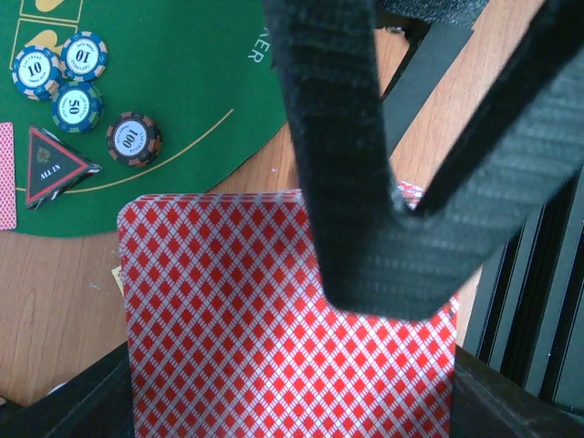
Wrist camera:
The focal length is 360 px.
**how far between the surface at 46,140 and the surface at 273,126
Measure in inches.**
7.0 inches

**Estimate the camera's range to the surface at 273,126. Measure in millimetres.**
258 millimetres

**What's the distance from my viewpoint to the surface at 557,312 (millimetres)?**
234 millimetres

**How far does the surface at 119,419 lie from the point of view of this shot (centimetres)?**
6.4 centimetres

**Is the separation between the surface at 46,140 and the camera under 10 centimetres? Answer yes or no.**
no

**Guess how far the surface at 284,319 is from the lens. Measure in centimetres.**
6.6 centimetres

